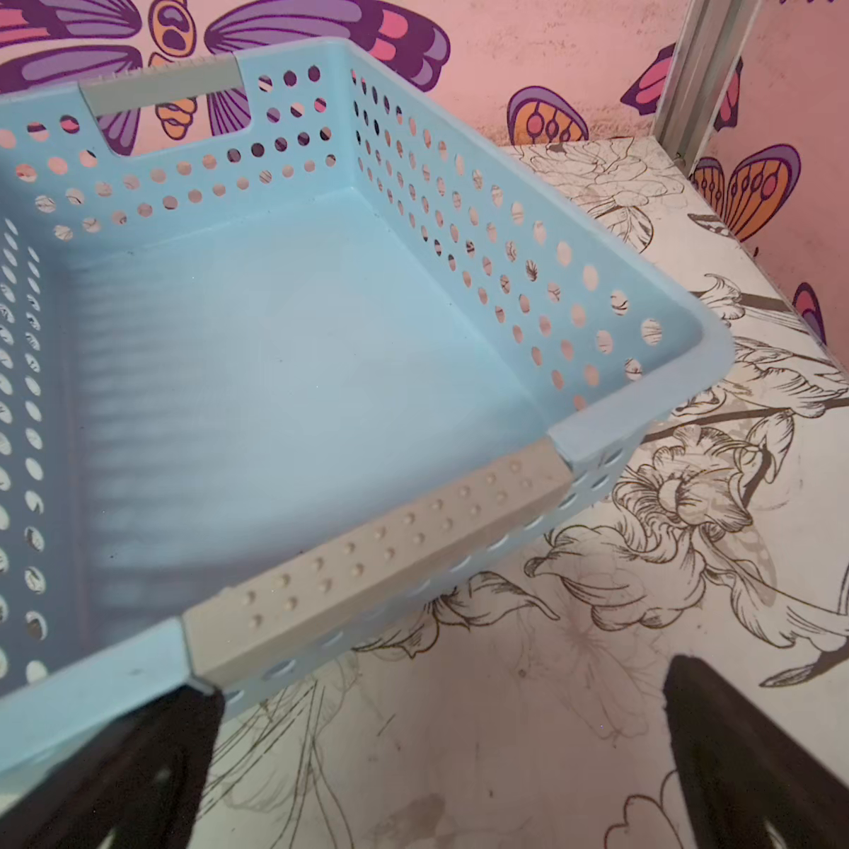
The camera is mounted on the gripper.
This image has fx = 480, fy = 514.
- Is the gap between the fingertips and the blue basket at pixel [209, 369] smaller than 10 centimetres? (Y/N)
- N
